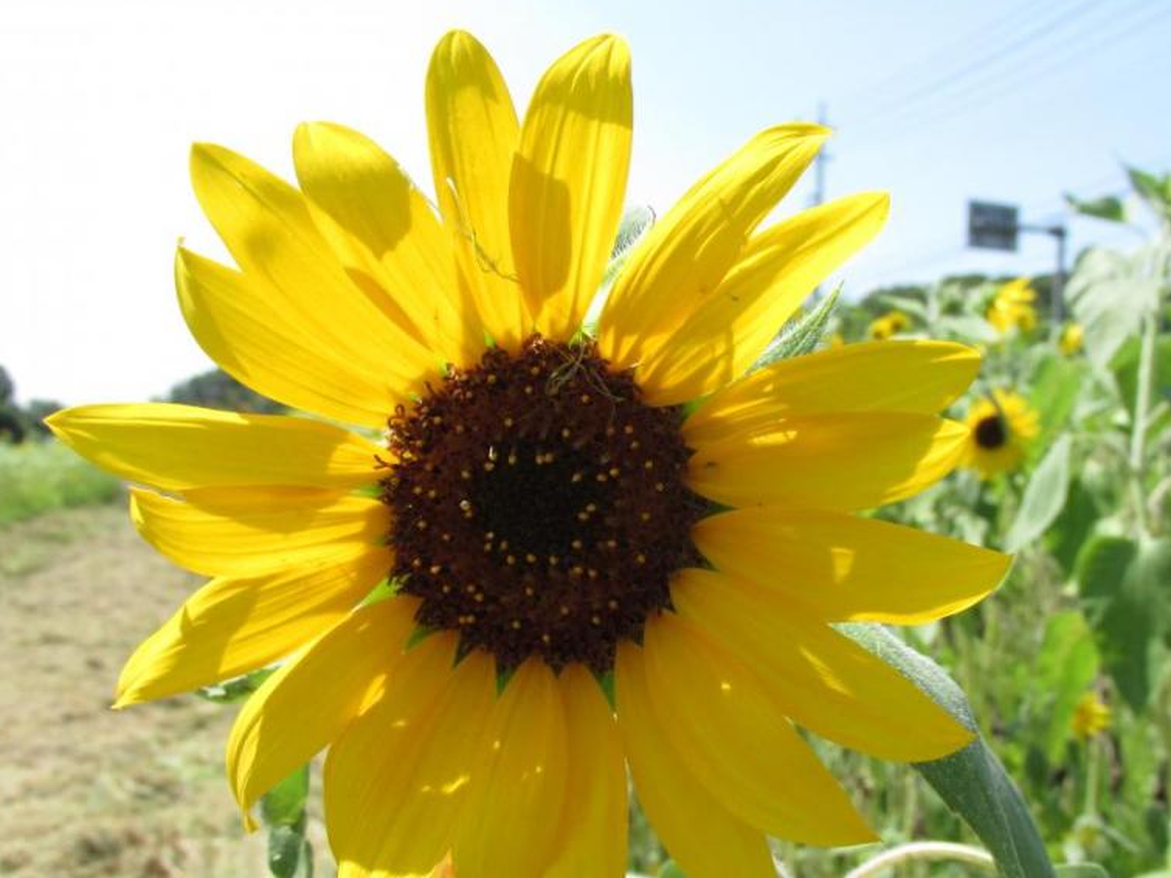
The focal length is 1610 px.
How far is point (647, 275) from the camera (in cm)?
70.8
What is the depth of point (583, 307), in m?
0.733
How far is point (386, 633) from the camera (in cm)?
74.7
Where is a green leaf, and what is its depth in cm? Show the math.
Location: (1139, 607)
Edges: (1134, 543), (1140, 709)
Size in pixels = √((1140 - 1134)² + (709 - 543)²) = 166 px
Physical size ≈ 12.0 cm
Distance = focal length × physical size / size in pixels = 1610 × 12.0 / 166 = 116.4 cm
